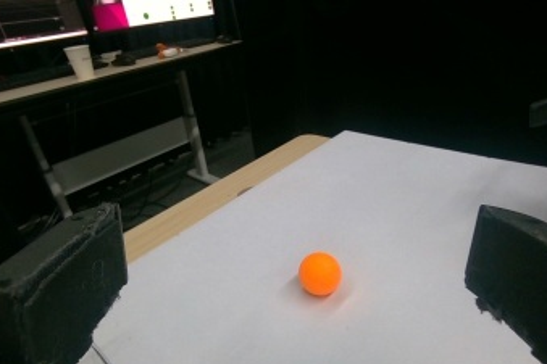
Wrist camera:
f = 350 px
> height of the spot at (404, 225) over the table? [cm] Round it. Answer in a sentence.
It's 0cm up.
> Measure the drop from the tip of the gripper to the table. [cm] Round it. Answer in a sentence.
The drop is 20cm.
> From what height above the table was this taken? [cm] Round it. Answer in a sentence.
It's 27cm up.
